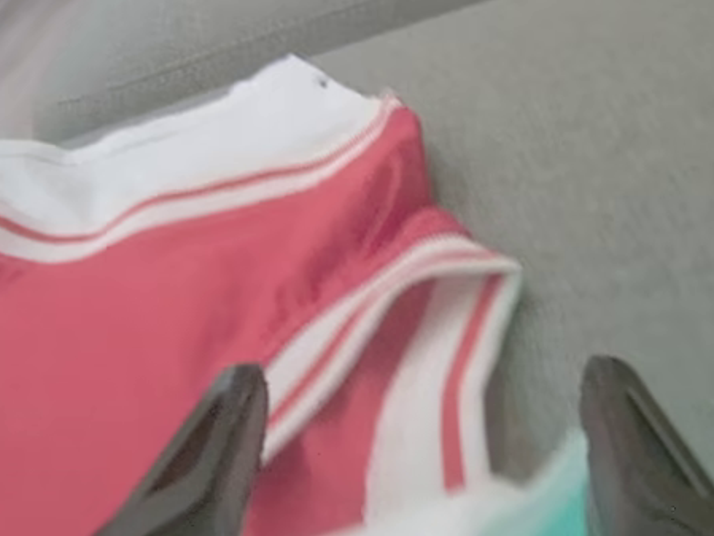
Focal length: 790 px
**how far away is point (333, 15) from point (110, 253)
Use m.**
0.310

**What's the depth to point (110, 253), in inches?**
8.9

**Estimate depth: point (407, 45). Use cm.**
30.9

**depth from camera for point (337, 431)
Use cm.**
15.1

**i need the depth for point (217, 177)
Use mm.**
236

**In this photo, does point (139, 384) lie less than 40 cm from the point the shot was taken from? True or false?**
True.

